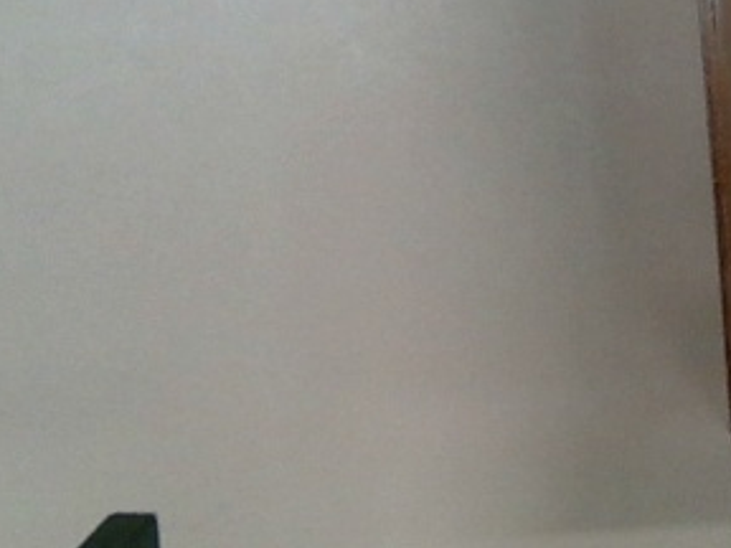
The range from the camera to the surface at [460, 386] is 26.0 inches.
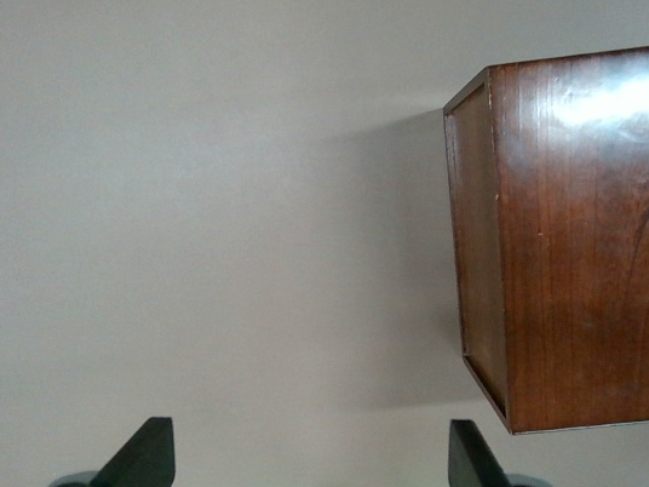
The range from the camera to the surface at [533, 95] is 15.9 inches.
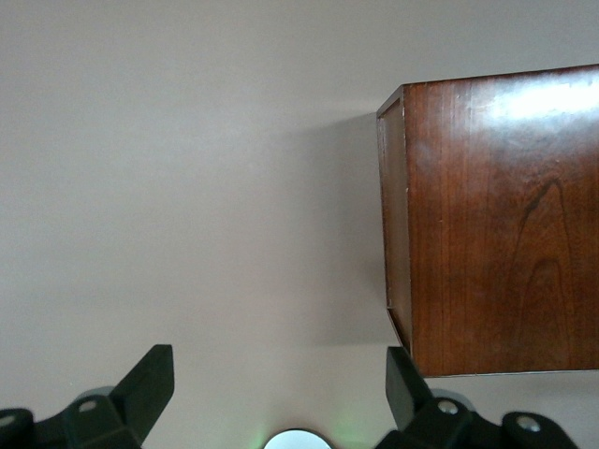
The range from the camera to the surface at [562, 326] is 16.3 inches.
